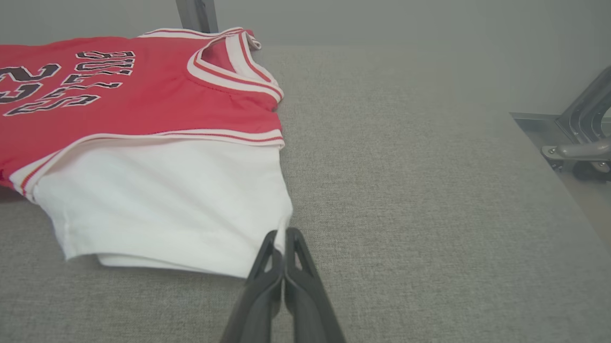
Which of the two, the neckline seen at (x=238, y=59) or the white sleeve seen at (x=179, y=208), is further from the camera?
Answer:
Probably the neckline.
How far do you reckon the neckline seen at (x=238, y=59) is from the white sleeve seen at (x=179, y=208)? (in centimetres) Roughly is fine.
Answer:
Somewhere around 17 centimetres.
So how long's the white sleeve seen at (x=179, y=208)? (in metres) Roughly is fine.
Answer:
My estimate is 0.13 metres.
